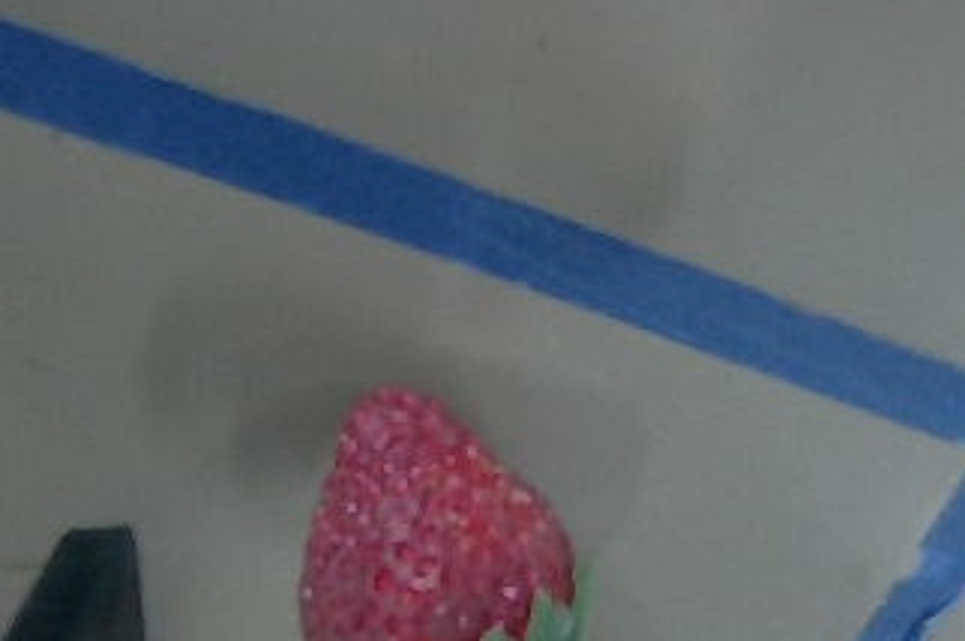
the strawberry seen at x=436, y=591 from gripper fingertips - 1.8 cm
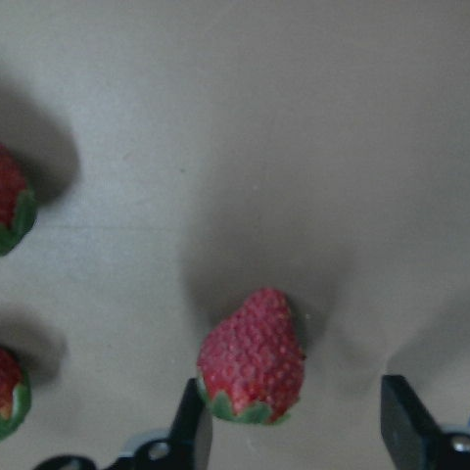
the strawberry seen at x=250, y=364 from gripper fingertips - 5.3 cm
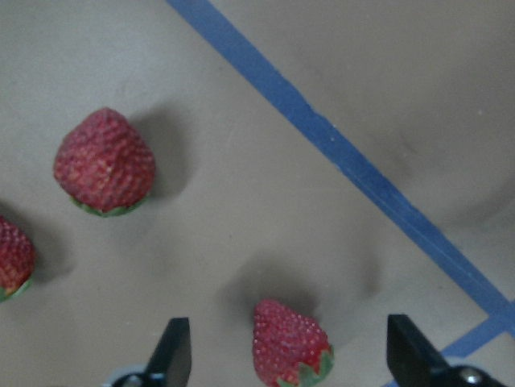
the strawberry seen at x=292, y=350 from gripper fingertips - 2.0 cm
